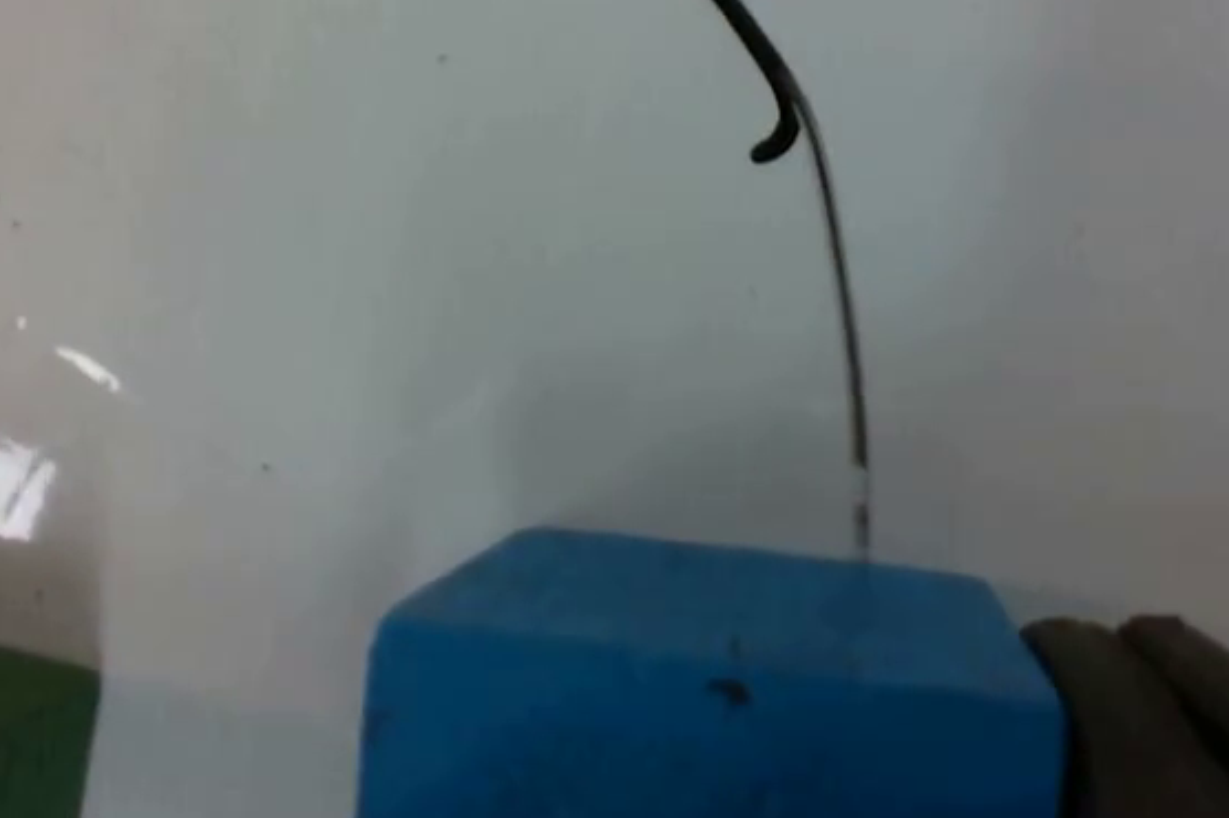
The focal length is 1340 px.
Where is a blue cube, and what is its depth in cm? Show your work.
Position in the image: (578, 690)
Endpoints: (370, 687), (1051, 687)
Size in pixels = 1051 − 370 = 681 px
Actual size ≈ 5.0 cm
Depth = focal length × actual size / size in pixels = 1340 × 5.0 / 681 = 9.8 cm
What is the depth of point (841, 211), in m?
0.147
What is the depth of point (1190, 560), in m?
0.140
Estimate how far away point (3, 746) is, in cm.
13.8
